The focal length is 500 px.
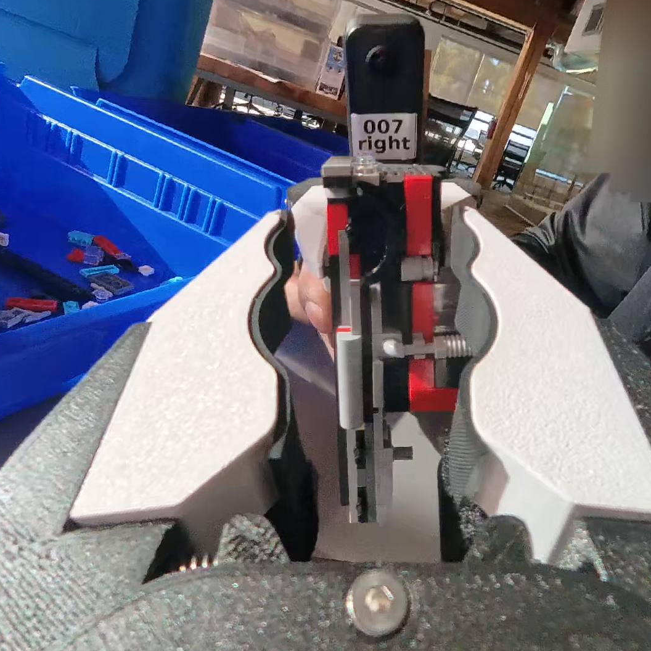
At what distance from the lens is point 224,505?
7.1 cm

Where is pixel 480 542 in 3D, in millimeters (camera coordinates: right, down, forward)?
(19, 25, 61)

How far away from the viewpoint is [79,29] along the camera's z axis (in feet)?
1.512

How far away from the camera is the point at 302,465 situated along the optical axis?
10.32 inches

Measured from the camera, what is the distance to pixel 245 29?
1.520 metres

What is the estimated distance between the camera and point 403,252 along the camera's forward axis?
5.77 inches

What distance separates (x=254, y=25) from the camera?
1.517 meters

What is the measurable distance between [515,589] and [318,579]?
0.067 ft

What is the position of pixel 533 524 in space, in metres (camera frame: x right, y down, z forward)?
(0.028, 0.026, 0.067)

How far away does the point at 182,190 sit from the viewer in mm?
361

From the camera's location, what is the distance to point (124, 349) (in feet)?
0.302

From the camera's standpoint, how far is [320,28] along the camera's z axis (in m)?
1.526

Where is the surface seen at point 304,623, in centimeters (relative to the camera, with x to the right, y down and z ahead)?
(-0.1, 2.9, 5.3)
